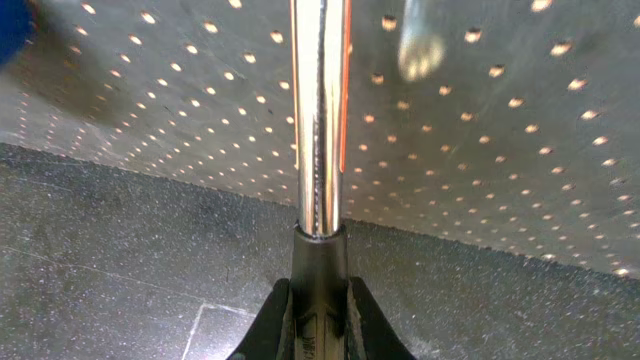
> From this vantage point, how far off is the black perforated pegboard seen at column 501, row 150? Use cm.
16.1 centimeters.
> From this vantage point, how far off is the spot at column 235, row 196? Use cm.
30.1 centimeters.
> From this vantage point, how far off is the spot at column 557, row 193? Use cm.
18.2 centimeters.
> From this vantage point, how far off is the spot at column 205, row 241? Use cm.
28.7 centimeters.
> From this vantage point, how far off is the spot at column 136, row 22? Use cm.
14.0 centimeters.
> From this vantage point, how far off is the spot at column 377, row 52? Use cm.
12.6 centimeters.
